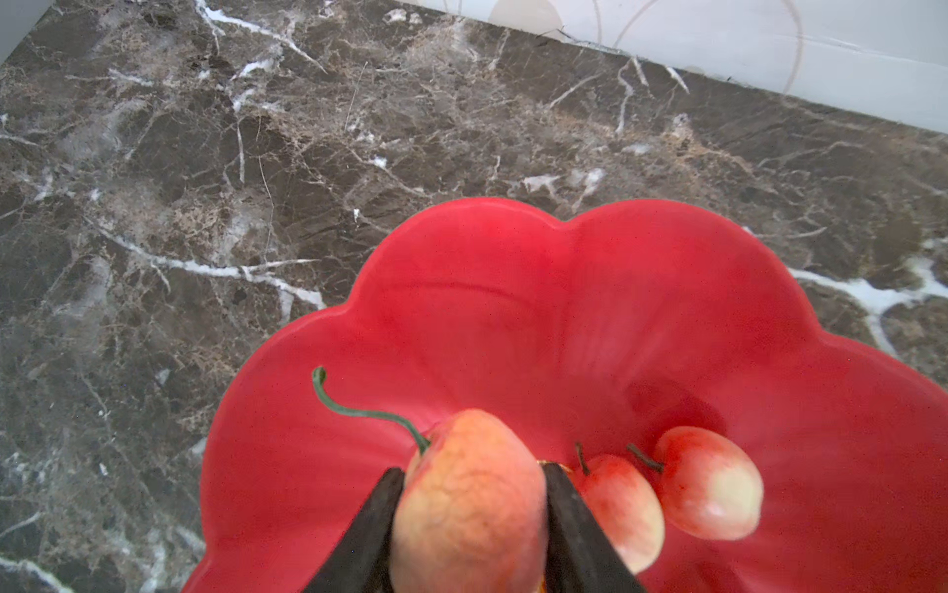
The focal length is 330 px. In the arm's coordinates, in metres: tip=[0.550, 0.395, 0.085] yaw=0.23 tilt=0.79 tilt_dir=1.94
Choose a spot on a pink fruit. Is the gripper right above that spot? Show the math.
Pink fruit: at (470, 512)
Where the gripper would land: (474, 484)
Error right in the picture ≈ 0.003 m
Error up in the picture ≈ -0.001 m
Picture right, in the arm's axes = (cos(yaw), sin(yaw)) = (cos(0.23), sin(0.23)) = (0.974, 0.228)
Picture up, in the arm's axes = (-sin(yaw), cos(yaw)) = (-0.228, 0.974)
Move = error right · picture right + error up · picture up = 0.003 · (0.974, 0.228) + (-0.001) · (-0.228, 0.974) = (0.003, 0.000) m
Target = tip + move = (0.550, 0.395) + (0.003, 0.000) = (0.553, 0.395) m
Length of the move = √(0.003² + 0.000²) = 0.003 m
Lined up (within 0.02 m)? 0.003 < 0.02, so yes
